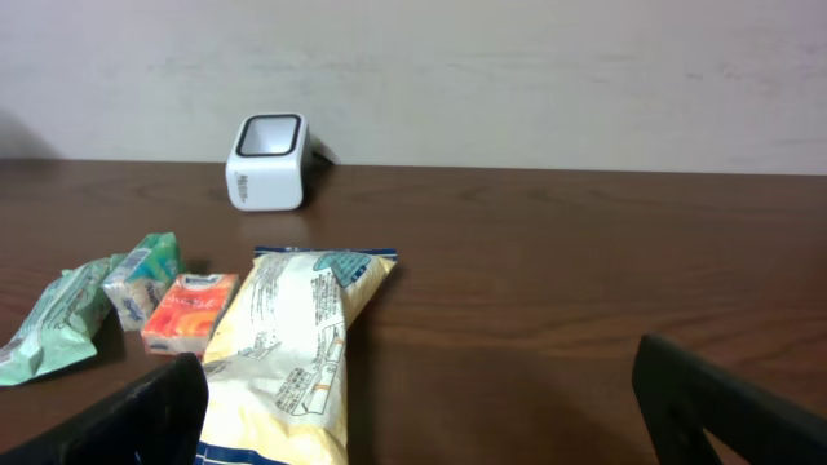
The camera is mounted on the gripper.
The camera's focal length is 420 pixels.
the teal packet @ 138,282 grip opening (millimetres): 43
the teal packet @ 138,282 maximum length (millimetres): 70
the chip bag @ 274,355 camera distance (millimetres): 264
depth reading for the orange packet @ 176,330 (millimetres): 302
the green packet @ 49,344 depth value (millimetres): 291
